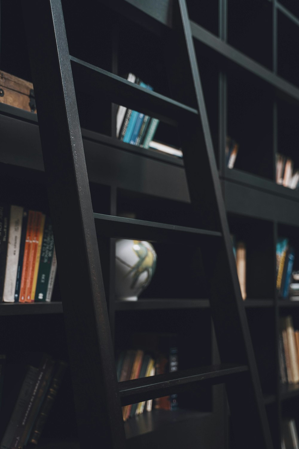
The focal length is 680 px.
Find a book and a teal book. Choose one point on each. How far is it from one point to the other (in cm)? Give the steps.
Book: pixel (13, 253), depth ≈ 168.1 cm
Teal book: pixel (132, 121), depth ≈ 197.4 cm
Gap across the image ≈ 47.3 cm
Depth gap = 197.4 - 168.1 = 29.3 cm
Straight-line distance = sqrt(gap across the image^2 + depth gap^2) = sqrt(47.3^2 + 29.3^2) = 55.6 cm
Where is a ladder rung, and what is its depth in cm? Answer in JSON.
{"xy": [175, 382], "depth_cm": 146.8}
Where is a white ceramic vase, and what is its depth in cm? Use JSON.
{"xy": [133, 268], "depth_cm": 190.2}
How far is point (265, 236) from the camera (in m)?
2.39
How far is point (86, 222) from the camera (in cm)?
139.9
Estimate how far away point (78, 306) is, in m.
1.40
